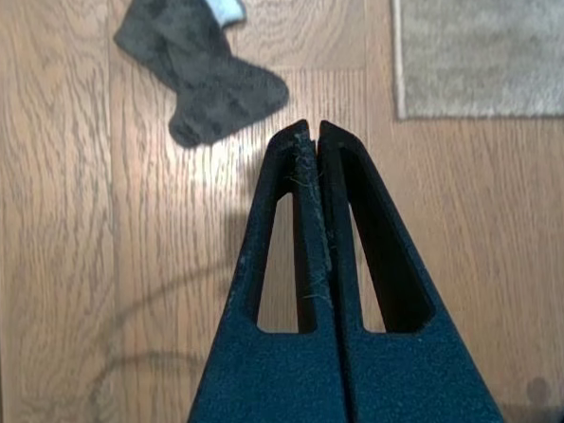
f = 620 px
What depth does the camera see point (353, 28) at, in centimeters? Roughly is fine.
It's about 61 cm away.
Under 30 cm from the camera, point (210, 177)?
No.
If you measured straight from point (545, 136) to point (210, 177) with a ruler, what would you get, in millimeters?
Somewhere around 339 mm.
